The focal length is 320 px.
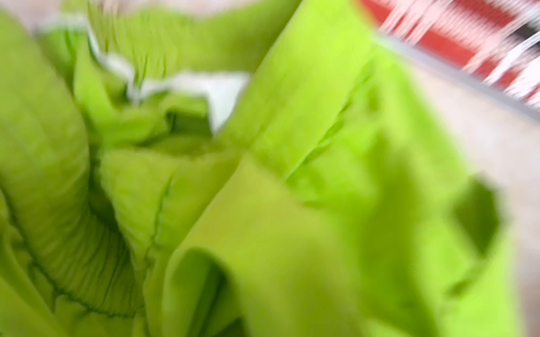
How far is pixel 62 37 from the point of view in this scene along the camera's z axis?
13.7 centimetres

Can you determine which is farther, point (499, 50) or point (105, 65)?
point (499, 50)

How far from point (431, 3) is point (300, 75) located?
0.295m

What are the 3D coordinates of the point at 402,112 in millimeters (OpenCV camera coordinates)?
(66, -25, 183)

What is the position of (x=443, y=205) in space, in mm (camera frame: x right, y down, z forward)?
(74, 16, 154)

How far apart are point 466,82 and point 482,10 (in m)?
0.071

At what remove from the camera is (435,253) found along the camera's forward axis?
0.135 metres

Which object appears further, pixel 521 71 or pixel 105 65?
pixel 521 71

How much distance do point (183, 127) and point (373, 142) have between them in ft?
0.311

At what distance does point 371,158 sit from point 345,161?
1.2 centimetres

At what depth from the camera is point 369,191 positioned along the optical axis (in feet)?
0.527

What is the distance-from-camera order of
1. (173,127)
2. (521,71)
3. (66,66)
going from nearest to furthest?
(66,66) → (173,127) → (521,71)

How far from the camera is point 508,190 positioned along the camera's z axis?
34.3 centimetres

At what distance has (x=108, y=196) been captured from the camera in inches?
4.64

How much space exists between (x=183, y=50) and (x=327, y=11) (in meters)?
0.080

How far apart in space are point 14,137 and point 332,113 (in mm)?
138

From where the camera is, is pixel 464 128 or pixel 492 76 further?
pixel 492 76

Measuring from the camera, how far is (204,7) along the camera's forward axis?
274mm

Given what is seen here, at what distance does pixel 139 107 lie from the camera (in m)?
0.153

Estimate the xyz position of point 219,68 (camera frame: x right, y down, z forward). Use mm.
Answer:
(-31, -53, 190)

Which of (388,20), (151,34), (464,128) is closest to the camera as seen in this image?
(151,34)

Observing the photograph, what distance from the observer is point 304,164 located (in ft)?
0.534

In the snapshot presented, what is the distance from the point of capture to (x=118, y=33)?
17.4 cm
